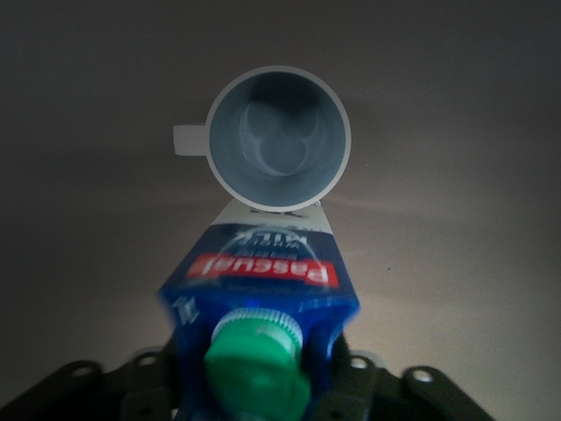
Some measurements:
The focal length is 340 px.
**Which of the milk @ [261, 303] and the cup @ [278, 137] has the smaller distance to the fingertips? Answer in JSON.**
{"estimate": "milk"}

